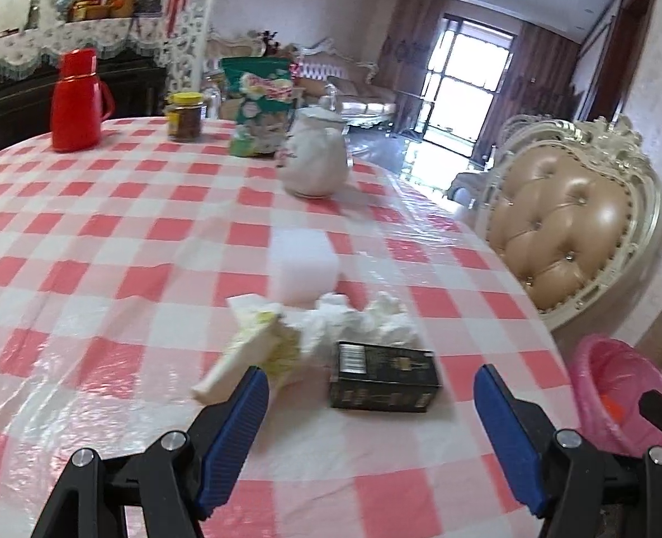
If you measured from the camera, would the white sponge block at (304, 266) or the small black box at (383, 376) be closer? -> The small black box
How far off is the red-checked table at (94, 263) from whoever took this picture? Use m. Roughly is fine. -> 0.34 m
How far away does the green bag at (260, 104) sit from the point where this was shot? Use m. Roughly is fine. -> 0.62 m
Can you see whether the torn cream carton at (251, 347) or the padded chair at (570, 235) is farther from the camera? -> The padded chair
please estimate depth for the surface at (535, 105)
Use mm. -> 3983 mm
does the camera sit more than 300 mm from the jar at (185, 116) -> Yes
